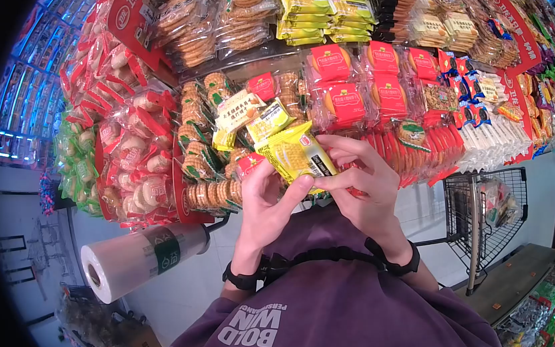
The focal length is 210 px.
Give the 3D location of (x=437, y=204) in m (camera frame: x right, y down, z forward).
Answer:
(1.117, 0.225, 1.122)

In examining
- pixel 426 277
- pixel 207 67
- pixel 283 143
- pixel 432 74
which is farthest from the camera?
pixel 207 67

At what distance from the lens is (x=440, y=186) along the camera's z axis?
1.108 meters

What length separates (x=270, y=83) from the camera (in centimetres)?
36.4

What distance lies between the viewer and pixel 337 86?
1.045 ft

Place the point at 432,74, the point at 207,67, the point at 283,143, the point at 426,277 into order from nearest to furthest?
the point at 283,143, the point at 426,277, the point at 432,74, the point at 207,67

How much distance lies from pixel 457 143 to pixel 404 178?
0.460 feet

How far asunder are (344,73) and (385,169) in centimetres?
20.3

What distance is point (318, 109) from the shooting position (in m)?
0.334

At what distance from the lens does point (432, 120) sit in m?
0.313

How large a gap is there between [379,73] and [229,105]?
0.278 metres

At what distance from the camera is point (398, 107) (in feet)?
0.965

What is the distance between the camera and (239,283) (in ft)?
0.925

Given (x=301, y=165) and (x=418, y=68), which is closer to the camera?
(x=301, y=165)

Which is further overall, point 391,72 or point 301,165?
point 391,72

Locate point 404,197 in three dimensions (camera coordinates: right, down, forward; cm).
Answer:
(84.4, 16.2, 118.8)

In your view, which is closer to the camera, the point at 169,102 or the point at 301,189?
the point at 301,189

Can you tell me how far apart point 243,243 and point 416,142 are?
0.302 m

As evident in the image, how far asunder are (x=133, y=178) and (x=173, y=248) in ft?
0.504

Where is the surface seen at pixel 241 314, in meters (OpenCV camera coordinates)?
(-0.055, 0.192, 0.231)

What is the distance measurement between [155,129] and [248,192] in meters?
0.241

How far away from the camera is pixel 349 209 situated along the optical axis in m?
0.217

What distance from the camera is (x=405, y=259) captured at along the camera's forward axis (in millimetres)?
236
